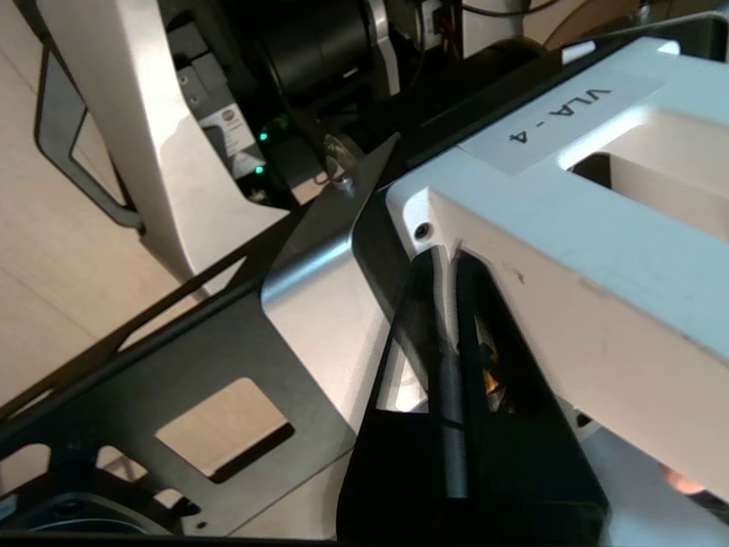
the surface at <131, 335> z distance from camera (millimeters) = 247
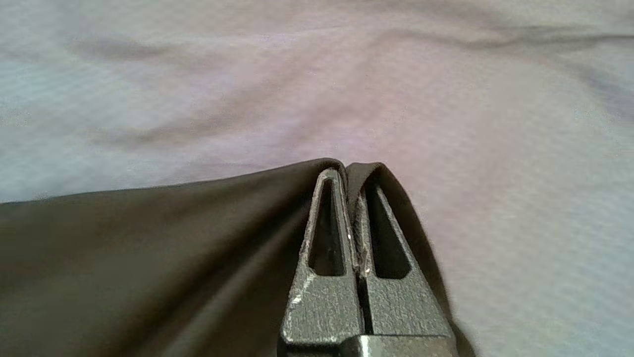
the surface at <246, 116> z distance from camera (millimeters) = 208
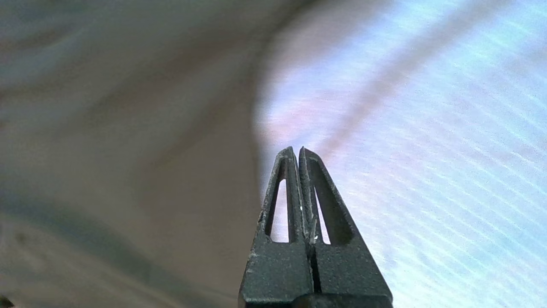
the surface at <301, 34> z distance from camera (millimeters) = 148
